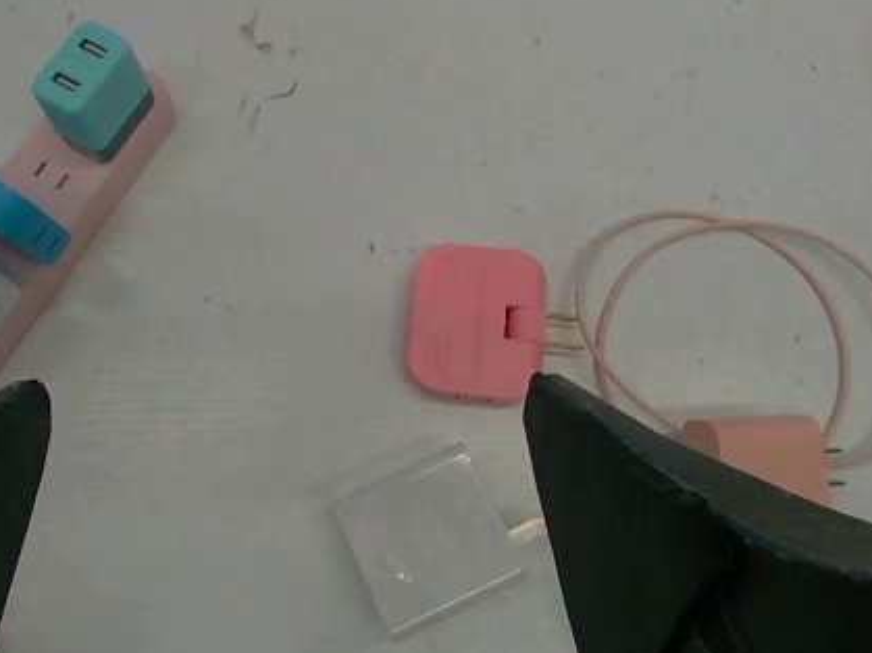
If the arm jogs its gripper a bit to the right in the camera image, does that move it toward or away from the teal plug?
away from
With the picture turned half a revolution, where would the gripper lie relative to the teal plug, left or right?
left
